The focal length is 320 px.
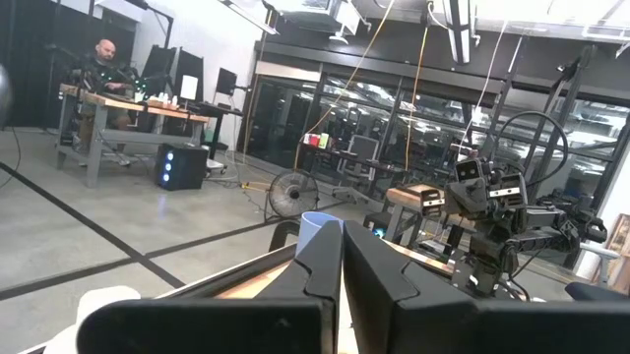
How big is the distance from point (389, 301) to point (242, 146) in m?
5.764

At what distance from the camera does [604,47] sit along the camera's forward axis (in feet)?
12.131

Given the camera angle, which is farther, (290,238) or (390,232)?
(390,232)

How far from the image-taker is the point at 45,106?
3.860 meters

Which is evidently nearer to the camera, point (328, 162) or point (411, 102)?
point (411, 102)

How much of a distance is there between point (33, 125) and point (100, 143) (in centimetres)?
161.6

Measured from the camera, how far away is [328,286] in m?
0.062

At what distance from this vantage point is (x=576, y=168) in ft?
12.359

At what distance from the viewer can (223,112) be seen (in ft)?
13.447

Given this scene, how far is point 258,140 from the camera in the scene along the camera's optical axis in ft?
18.503

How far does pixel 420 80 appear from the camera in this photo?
4643 millimetres

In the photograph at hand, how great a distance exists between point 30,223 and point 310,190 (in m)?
2.370

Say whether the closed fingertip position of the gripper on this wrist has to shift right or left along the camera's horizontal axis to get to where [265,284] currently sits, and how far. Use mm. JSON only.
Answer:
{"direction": "left", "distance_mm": 96}

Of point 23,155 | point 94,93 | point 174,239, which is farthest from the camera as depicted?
point 23,155

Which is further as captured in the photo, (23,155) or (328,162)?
(328,162)

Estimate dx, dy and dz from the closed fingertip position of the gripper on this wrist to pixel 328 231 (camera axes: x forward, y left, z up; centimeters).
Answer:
(-1.5, 0.7, 0.4)

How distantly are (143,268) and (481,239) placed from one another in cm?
196.5

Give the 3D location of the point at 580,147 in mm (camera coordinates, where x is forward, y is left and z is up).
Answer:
(3785, -3158, 386)

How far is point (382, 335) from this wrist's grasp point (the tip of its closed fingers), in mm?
46

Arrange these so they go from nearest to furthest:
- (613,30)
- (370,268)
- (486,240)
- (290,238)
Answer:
(370,268) → (486,240) → (290,238) → (613,30)

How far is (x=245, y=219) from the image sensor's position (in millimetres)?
3259

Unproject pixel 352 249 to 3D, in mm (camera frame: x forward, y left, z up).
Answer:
(86, -10, -19)

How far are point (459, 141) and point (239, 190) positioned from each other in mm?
3085

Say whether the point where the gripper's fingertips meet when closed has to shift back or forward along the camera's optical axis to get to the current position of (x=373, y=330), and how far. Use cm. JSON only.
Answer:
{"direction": "back", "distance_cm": 3.7}

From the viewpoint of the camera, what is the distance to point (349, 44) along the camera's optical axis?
5086 mm

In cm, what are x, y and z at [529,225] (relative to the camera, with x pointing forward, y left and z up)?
(70.8, -47.5, -10.2)

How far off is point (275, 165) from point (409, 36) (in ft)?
9.569
